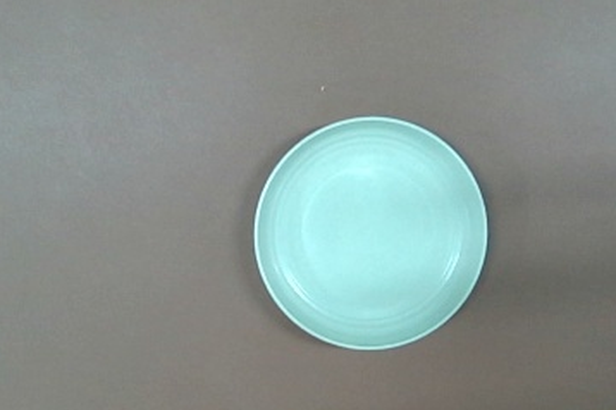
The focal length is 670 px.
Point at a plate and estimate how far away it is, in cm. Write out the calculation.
Location: (370, 219)
Endpoints: (255, 233), (486, 233)
Size in the image = 486 - 255 = 231 px
Real size ≈ 18.4 cm
Distance = focal length · real size / size in the image = 670 · 18.4 / 231 = 53.4 cm
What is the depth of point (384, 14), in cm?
52.7
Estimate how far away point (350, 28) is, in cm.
52.8
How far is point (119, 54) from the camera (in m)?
0.527
